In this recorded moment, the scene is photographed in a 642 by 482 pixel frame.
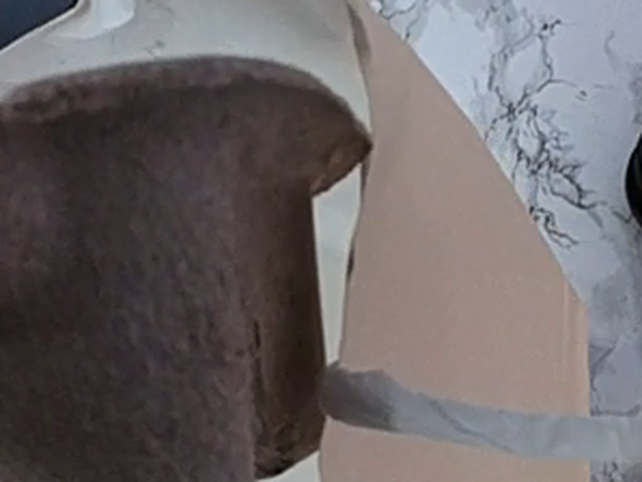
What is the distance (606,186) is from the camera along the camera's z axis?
42.9 cm

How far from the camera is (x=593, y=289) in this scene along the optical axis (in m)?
0.405

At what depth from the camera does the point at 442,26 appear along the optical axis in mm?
502

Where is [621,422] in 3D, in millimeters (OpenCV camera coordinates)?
(159, 97, 365)

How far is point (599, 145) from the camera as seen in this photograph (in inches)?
17.38

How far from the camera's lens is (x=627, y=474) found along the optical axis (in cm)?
35.7

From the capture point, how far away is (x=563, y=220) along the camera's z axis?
0.426m

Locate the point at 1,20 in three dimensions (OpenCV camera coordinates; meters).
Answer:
(-0.287, -0.197, 0.605)

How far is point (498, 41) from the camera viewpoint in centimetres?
48.9

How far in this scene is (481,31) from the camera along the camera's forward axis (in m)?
0.495

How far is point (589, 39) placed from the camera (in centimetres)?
47.6
